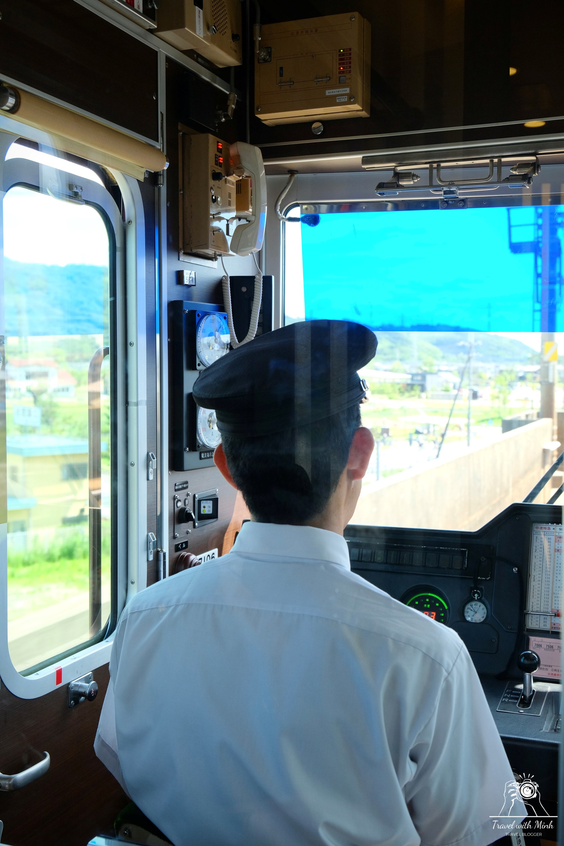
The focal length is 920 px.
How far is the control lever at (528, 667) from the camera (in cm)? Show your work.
Endpoints: (528, 650), (528, 706)
True span ~ 9.6 cm
Span in pixels = 706 - 650 = 56 px
Depth = focal length * true span / span in pixels = 920 * 9.6 / 56 = 157.7 cm
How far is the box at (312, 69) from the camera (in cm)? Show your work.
Endpoints: (254, 69), (370, 69)
True span ~ 23.3 cm
Span in pixels = 370 - 254 = 116 px
Depth = focal length * true span / span in pixels = 920 * 23.3 / 116 = 184.8 cm
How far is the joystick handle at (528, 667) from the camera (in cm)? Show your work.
Endpoints: (531, 650), (519, 706)
True span ~ 9.8 cm
Span in pixels = sqrt((531 - 519)**2 + (706 - 650)**2) = 57 px
Depth = focal length * true span / span in pixels = 920 * 9.8 / 57 = 158.2 cm
